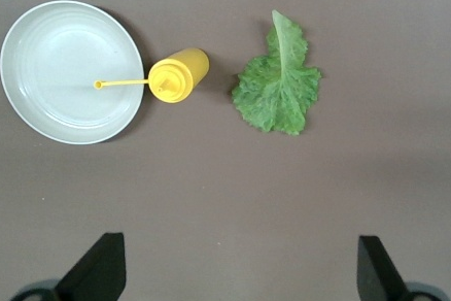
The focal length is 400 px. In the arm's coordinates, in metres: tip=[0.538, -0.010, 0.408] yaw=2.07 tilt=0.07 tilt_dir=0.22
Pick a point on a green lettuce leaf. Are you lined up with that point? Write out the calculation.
Green lettuce leaf: at (277, 82)
Going straight down, the gripper lands at: (266, 90)
Offset right in the picture: about 0.016 m
Offset up in the picture: about 0.011 m
Picture right, in the arm's axes = (cos(yaw), sin(yaw)) = (cos(2.07), sin(2.07)) = (-0.479, 0.878)
Picture up, in the arm's axes = (-sin(yaw), cos(yaw)) = (-0.878, -0.479)
Move = offset right * picture right + offset up * picture up = 0.016 * (-0.479, 0.878) + 0.011 * (-0.878, -0.479) = (-0.017, 0.009) m
New position = tip + move = (0.538, -0.010) + (-0.017, 0.009) = (0.521, -0.001) m
Length of the move = sqrt((-0.017)^2 + 0.009^2) = 0.019 m
Lined up (within 0.02 m)? 0.019 < 0.02, so yes
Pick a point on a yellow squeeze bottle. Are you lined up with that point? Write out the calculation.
Yellow squeeze bottle: at (177, 74)
Going straight down, the gripper lands at: (266, 90)
Offset right in the picture: about -0.088 m
Offset up in the picture: about 0.039 m
Picture right, in the arm's axes = (cos(yaw), sin(yaw)) = (cos(2.07), sin(2.07)) = (-0.479, 0.878)
Picture up, in the arm's axes = (-sin(yaw), cos(yaw)) = (-0.878, -0.479)
Move = offset right * picture right + offset up * picture up = -0.088 * (-0.479, 0.878) + 0.039 * (-0.878, -0.479) = (0.008, -0.096) m
New position = tip + move = (0.538, -0.010) + (0.008, -0.096) = (0.546, -0.106) m
Length of the move = sqrt(0.008^2 + (-0.096)^2) = 0.096 m
Lined up (within 0.02 m)? 0.096 >= 0.02, so no
